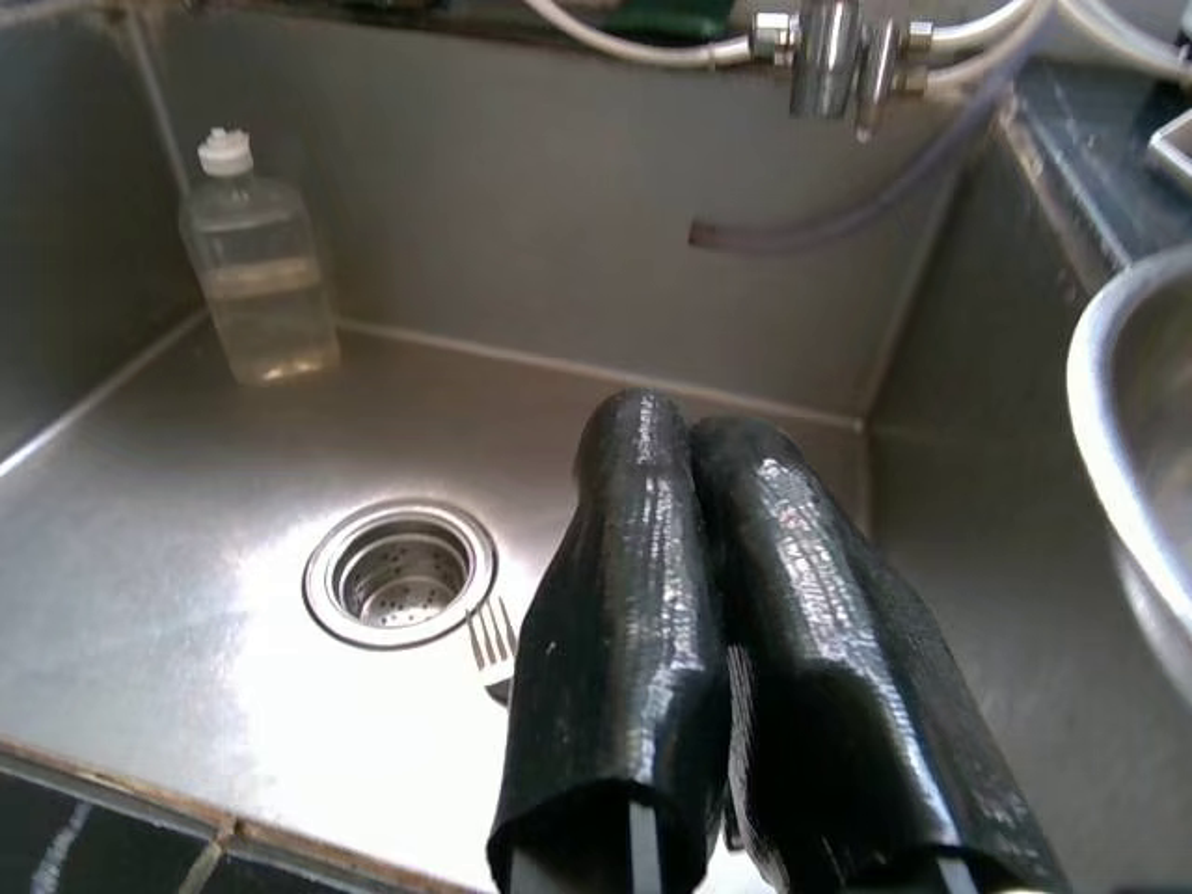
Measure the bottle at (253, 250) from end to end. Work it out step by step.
Actual span ≈ 16.5 cm
Edge pixels: (214, 131), (295, 375)
Apparent span = sqrt((295 - 214)^2 + (375 - 131)^2) = 257 px
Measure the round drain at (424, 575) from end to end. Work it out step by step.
Actual span ≈ 10.3 cm
Edge pixels: (306, 575), (492, 575)
Apparent span = 492 - 306 = 186 px
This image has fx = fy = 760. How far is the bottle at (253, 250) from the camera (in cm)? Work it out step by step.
Depth = focal length * actual span / apparent span = 760 * 16.5 / 257 = 48.8 cm
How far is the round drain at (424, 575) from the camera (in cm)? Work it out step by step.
Depth = focal length * actual span / apparent span = 760 * 10.3 / 186 = 42.1 cm
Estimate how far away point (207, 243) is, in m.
0.471
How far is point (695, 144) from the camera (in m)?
0.427
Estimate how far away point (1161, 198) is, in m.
0.264
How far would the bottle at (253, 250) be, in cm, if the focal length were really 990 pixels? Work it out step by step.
Depth = focal length * actual span / apparent span = 990 * 16.5 / 257 = 63.6 cm
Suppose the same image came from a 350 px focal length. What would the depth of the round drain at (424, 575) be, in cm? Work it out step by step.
Depth = focal length * actual span / apparent span = 350 * 10.3 / 186 = 19.4 cm
